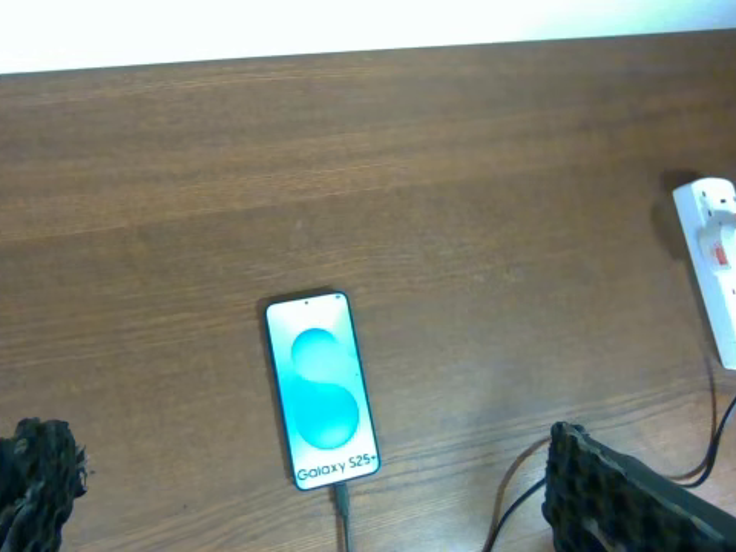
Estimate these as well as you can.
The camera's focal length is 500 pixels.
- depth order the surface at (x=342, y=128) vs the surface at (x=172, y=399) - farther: surface at (x=342, y=128)
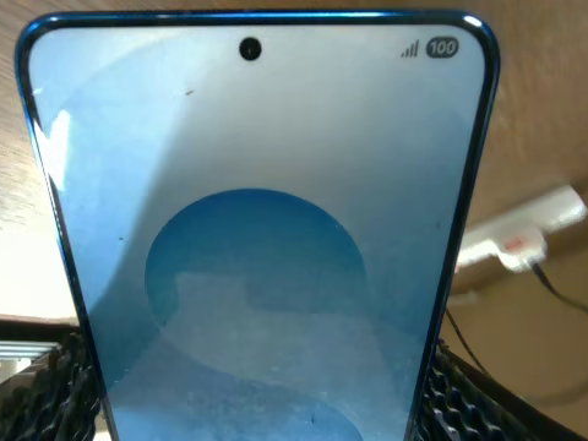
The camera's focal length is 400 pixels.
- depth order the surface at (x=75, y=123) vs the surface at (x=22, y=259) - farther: surface at (x=22, y=259)
